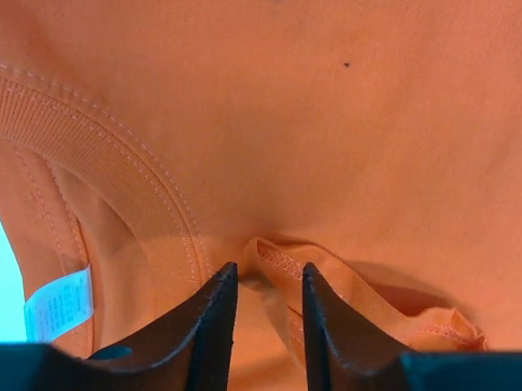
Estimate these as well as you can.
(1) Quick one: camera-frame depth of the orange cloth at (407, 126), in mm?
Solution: 143
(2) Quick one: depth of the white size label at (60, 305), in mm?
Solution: 159
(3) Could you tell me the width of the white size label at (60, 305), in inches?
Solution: 1.1
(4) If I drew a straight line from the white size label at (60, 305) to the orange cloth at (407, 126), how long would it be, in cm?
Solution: 14.4
